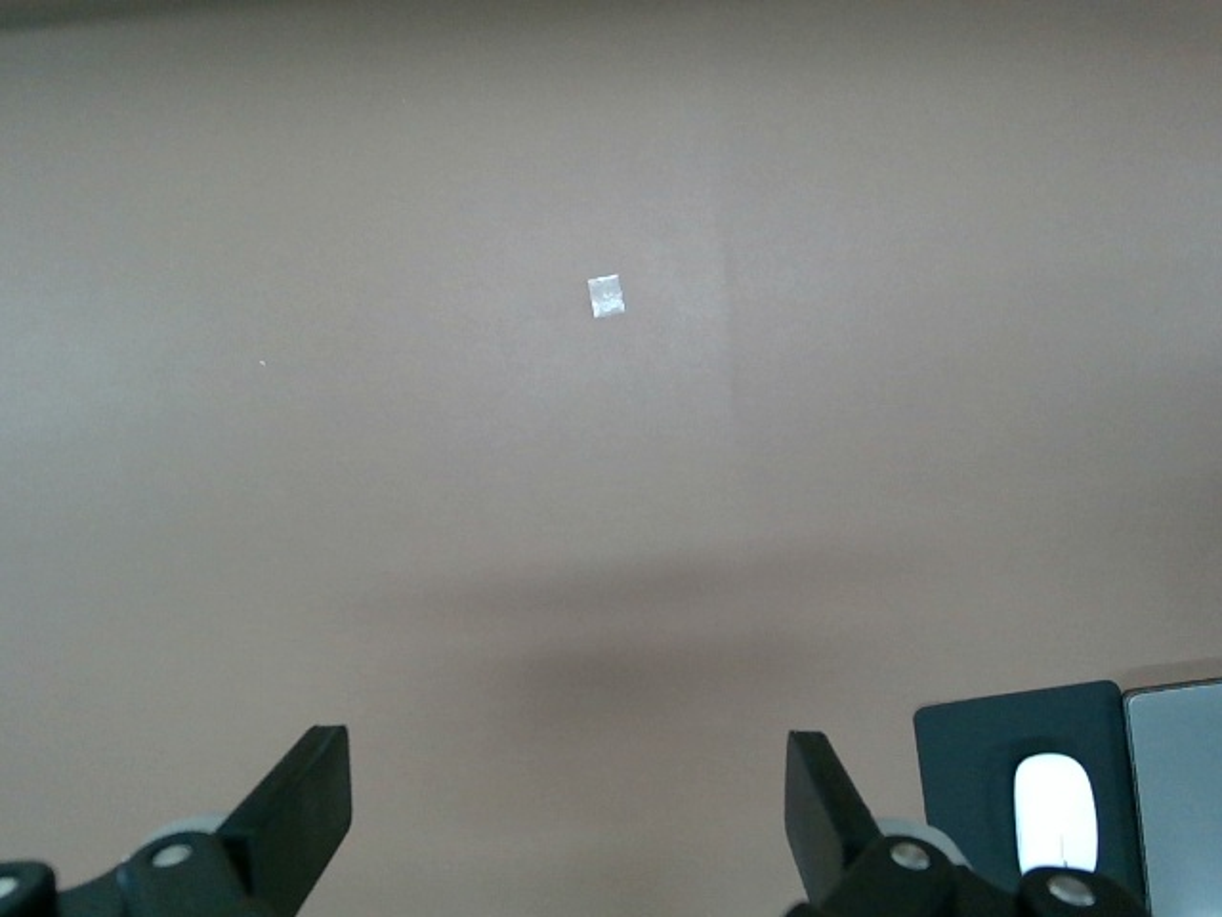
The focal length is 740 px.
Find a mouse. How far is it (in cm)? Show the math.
Position in the image: (1054, 814)
Endpoints: (1014, 814), (1094, 810)
Size in pixels = sqrt((1094 - 1014)^2 + (814 - 810)^2) = 80 px
Actual size: about 6.0 cm
Depth = focal length * actual size / size in pixels = 740 * 6.0 / 80 = 55.5 cm
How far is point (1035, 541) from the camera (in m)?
0.572
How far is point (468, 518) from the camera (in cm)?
59.1
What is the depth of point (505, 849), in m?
0.612
